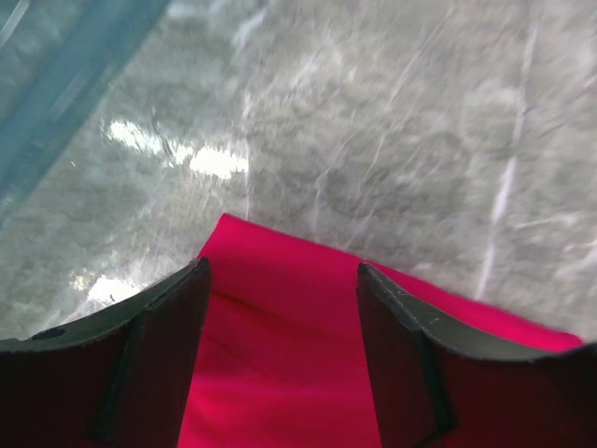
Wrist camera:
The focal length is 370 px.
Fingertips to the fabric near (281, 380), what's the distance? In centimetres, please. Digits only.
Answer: 6.2
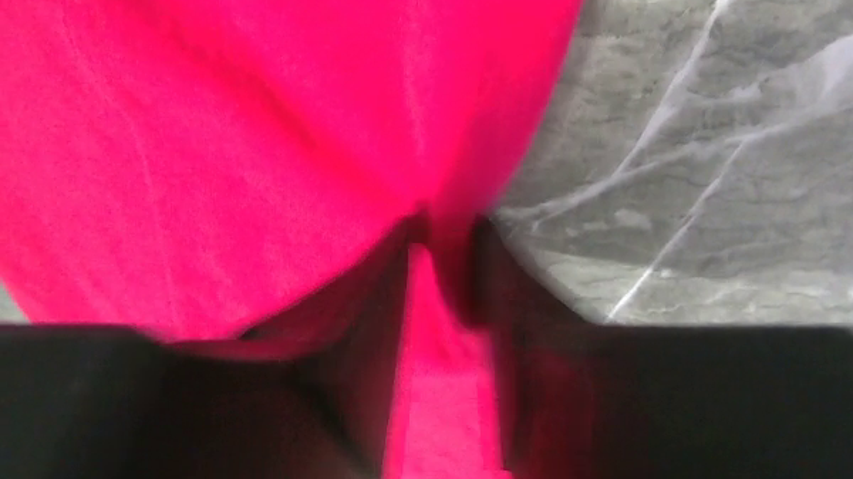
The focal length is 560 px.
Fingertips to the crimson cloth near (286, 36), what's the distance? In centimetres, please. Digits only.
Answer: 6.3
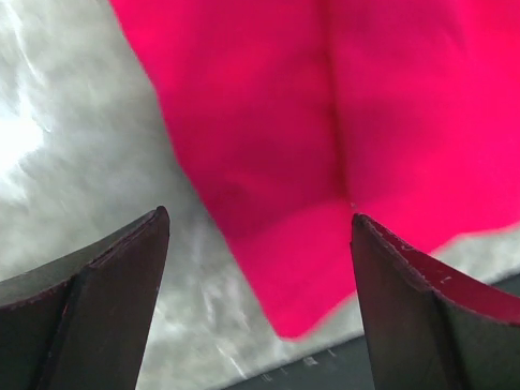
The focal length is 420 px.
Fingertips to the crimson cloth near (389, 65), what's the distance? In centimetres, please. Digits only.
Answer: 8.4
